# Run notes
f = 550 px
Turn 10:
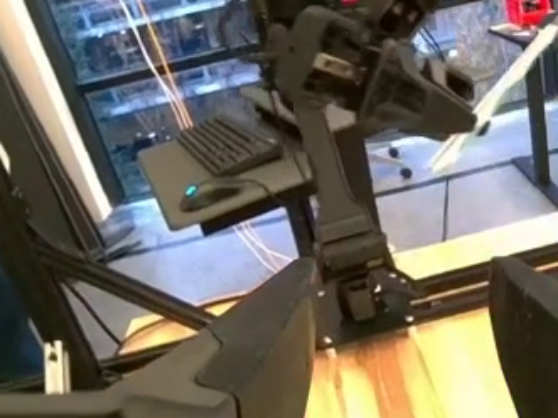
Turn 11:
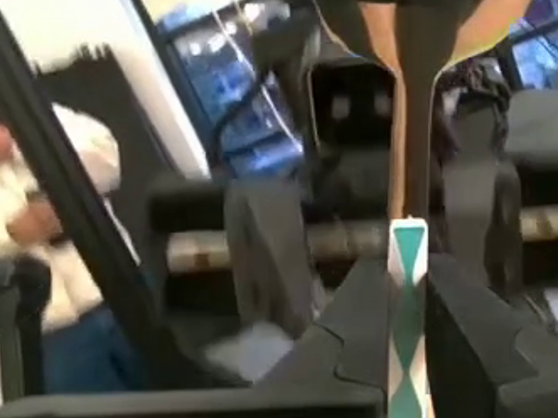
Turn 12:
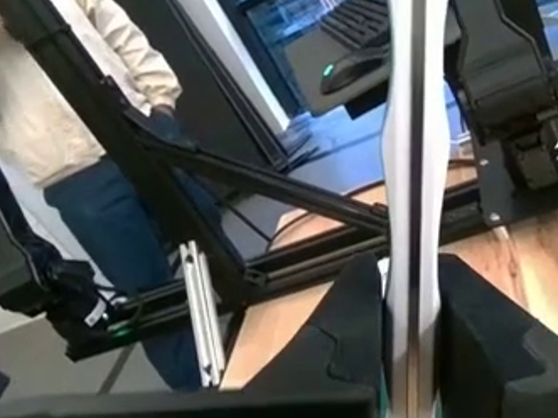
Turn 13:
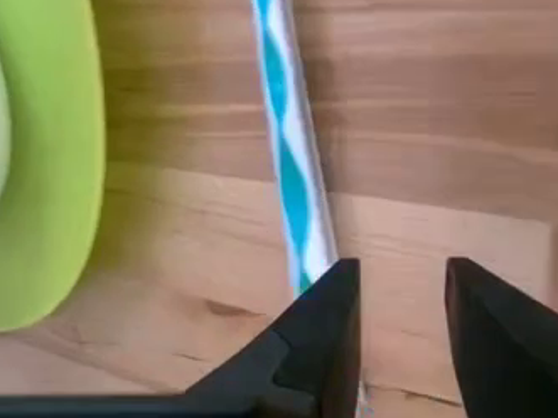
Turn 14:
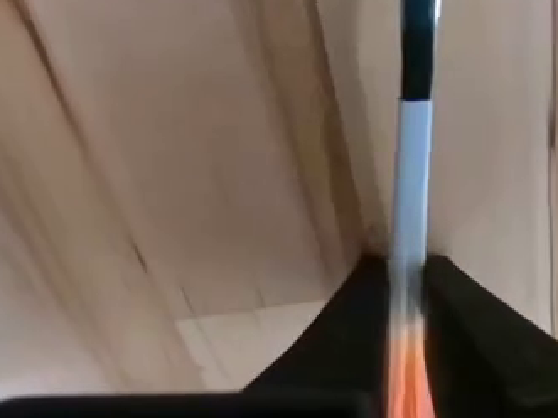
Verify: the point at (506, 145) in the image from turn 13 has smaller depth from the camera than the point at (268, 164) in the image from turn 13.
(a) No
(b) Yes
(b)
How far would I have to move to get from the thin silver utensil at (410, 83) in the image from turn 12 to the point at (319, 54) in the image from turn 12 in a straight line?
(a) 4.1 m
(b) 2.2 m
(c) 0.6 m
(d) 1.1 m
(d)
